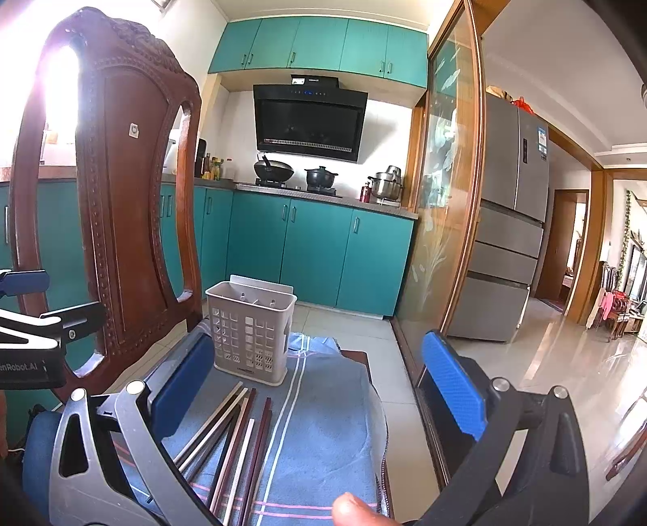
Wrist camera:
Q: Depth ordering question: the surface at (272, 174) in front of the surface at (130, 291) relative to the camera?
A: No
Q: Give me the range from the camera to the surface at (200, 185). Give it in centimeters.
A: About 122 cm
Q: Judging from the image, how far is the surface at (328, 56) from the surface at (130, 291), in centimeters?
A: About 203 cm
